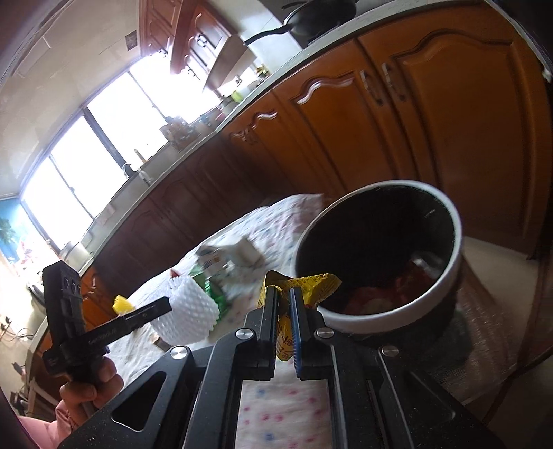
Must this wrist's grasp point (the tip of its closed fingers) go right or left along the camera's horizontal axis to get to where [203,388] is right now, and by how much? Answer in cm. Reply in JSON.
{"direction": "left", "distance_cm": 2.4}

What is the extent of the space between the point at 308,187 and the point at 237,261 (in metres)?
0.856

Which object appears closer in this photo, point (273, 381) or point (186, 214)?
point (273, 381)

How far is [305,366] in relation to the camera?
0.213 feet

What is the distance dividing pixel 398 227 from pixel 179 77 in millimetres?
2429

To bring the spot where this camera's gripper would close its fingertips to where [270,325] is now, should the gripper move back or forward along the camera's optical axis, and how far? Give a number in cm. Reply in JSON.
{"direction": "back", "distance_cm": 4.4}

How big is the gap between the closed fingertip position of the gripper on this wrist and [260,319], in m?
0.039

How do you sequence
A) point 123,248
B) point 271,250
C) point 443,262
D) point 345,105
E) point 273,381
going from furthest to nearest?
point 123,248 → point 345,105 → point 271,250 → point 443,262 → point 273,381

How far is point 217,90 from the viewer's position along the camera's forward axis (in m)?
1.866

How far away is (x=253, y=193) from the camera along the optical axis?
167.7 centimetres

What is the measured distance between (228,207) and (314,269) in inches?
57.41

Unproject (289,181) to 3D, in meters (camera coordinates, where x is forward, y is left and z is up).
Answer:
(1.236, -0.049, 0.327)

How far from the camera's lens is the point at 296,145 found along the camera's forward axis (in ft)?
2.953

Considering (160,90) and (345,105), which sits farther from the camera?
(160,90)

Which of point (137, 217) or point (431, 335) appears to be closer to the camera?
point (431, 335)

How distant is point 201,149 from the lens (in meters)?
1.407

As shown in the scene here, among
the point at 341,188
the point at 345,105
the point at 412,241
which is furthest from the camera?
the point at 341,188

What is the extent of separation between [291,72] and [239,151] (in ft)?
3.024

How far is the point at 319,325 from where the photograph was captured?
8.7 centimetres

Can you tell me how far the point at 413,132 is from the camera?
0.439 meters

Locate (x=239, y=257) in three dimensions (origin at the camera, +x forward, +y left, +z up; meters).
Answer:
(0.336, 0.066, -0.033)

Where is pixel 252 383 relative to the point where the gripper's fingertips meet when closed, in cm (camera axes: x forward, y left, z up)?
(5.3, 3.1, -11.6)

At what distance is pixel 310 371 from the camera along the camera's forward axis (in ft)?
0.214

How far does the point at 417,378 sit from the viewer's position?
0.048 metres

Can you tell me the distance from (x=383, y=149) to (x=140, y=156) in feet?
6.544

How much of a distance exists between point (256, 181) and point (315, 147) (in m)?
0.865

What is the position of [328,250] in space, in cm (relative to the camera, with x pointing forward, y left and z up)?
(28.7, -6.5, -1.8)
